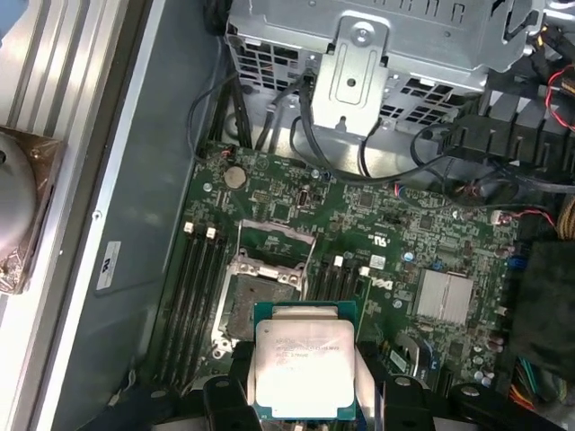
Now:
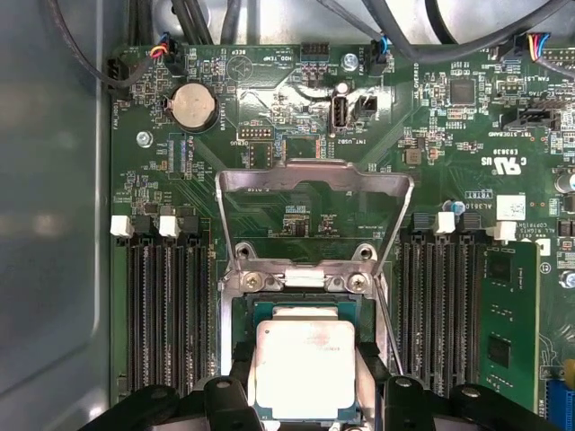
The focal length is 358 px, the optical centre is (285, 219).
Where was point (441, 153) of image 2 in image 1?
[349, 228]
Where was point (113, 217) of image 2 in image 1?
[186, 223]
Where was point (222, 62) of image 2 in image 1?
[254, 158]
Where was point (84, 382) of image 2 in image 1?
[152, 297]
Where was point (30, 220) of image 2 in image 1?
[158, 218]
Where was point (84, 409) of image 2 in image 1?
[147, 310]
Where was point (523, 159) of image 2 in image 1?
[388, 240]
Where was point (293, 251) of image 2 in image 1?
[266, 258]
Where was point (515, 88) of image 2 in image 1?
[392, 204]
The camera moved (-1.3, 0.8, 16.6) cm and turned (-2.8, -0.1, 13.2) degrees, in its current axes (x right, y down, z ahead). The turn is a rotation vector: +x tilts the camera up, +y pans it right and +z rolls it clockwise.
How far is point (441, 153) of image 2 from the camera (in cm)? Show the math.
Same point in image 1: (349, 228)
Lens distortion: small
Without the rotation = (349, 228) rotated by (2.8, 0.1, -13.2) degrees = (348, 196)
Shift in x = 348 - 441 = -93 px
Pixels from centre = 348 - 285 = 63 px
Depth = (focal length * move right - pixels from centre * move ahead) / shift = (358 * (-1.3) - 63 * 16.6) / (-93) = (-465.4 - 1045.8) / (-93) = -1511.2 / (-93) = 16.2 cm
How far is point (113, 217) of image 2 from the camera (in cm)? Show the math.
Same point in image 1: (186, 223)
Lens distortion: small
Without the rotation = (186, 223) rotated by (2.8, 0.1, -13.2) degrees = (188, 228)
Shift in x = 188 - 113 = 75 px
Pixels from centre = 188 - 285 = -97 px
Depth = (focal length * move right - pixels from centre * move ahead) / shift = (358 * (-1.3) - (-97) * 16.6) / 75 = (-465.4 - (-1610.2)) / 75 = 1144.8 / 75 = 15.3 cm
